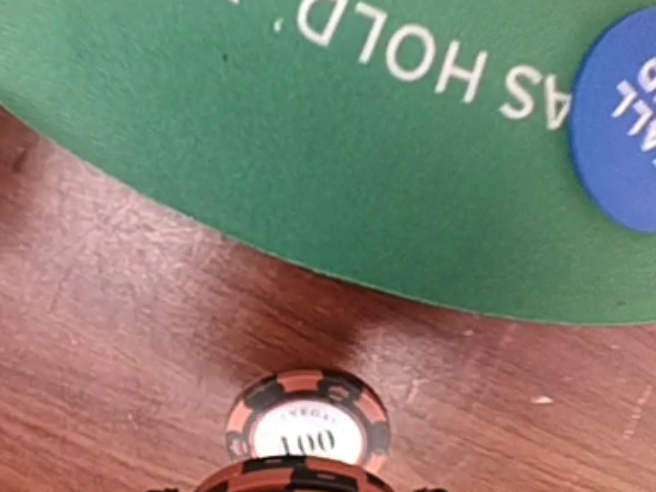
**Question:** What depth does the camera see the table seen at (69, 319) at?
(1) 22 cm
(2) 13 cm
**Answer:** 2

**Question:** What depth does the camera see the spot at pixel (157, 243) at?
(1) 22 cm
(2) 7 cm
(3) 12 cm
**Answer:** 3

**Question:** What depth does the camera see the spot at pixel (248, 178) at?
(1) 21 cm
(2) 6 cm
(3) 12 cm
(4) 3 cm
**Answer:** 3

**Question:** What depth does the camera see the spot at pixel (558, 110) at?
(1) 11 cm
(2) 6 cm
**Answer:** 1

